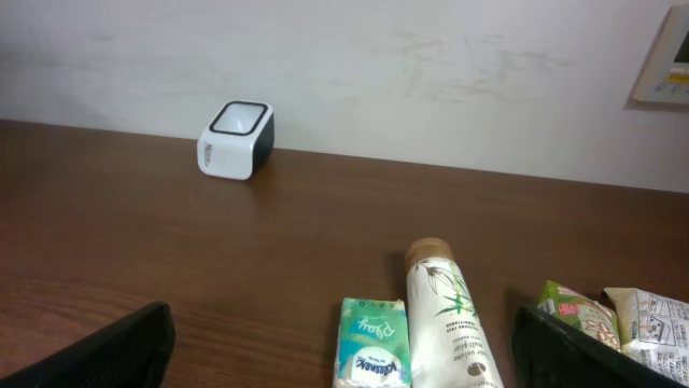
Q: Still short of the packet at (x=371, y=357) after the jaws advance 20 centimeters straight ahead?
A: no
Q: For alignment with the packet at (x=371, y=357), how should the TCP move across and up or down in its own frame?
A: right by 0.020 meters, down by 0.131 meters
